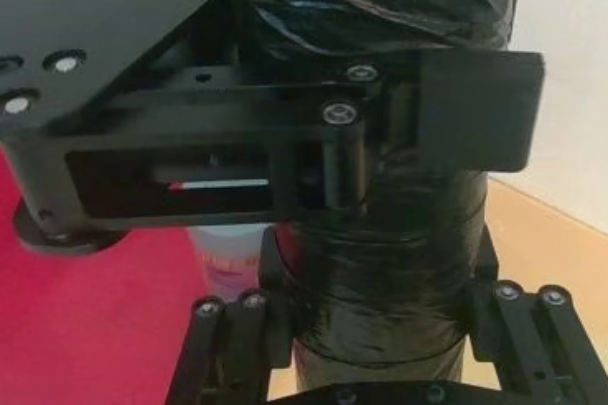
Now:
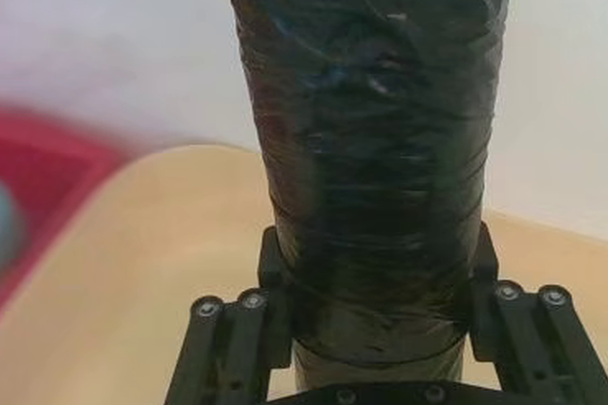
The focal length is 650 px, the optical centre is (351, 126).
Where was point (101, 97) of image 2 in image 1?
hidden
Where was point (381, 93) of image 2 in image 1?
moved
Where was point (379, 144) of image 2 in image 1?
moved
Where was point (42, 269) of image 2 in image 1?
hidden
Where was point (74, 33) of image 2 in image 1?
hidden
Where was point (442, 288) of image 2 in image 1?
on the gripper
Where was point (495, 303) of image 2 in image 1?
on the gripper
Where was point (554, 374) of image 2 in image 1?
on the gripper
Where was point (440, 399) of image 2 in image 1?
on the gripper
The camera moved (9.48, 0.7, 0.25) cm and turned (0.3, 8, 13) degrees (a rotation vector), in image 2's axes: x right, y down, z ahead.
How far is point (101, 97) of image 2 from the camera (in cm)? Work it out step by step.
Same point in image 1: hidden, so can't triangulate
Depth ≈ 35.1 cm
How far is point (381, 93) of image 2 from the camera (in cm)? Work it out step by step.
Same point in image 1: it moved, so can't triangulate
Depth ≈ 10.2 cm
